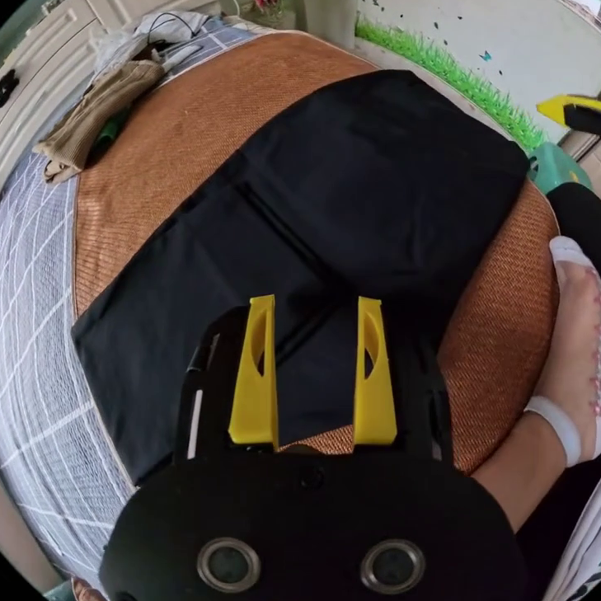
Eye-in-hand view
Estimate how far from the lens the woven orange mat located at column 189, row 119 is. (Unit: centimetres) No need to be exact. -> 62 cm
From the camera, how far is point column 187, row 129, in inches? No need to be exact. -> 24 in
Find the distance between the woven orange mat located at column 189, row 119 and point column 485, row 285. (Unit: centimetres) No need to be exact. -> 99 cm
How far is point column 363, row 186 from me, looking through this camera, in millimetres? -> 438 mm
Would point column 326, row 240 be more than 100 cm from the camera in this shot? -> no
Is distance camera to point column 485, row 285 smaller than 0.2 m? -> no
